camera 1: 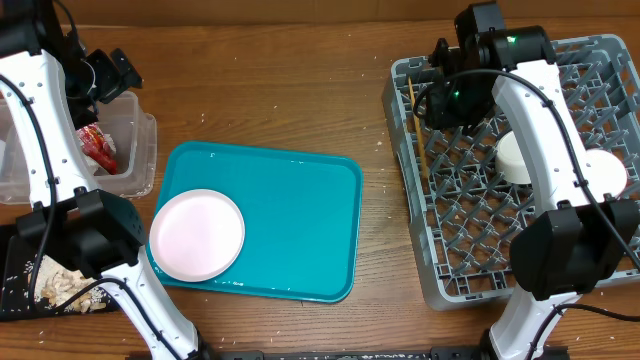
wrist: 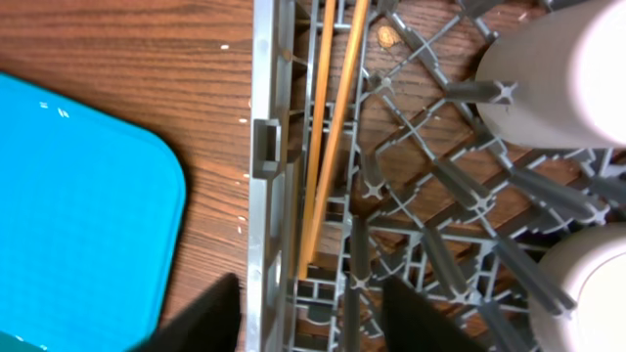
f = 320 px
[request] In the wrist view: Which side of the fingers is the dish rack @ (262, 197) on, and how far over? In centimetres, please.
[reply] left by 2.4
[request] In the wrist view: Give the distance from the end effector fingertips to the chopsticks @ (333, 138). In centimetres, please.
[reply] 14.5
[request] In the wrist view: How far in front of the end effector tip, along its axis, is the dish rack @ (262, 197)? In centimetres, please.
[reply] 7.0
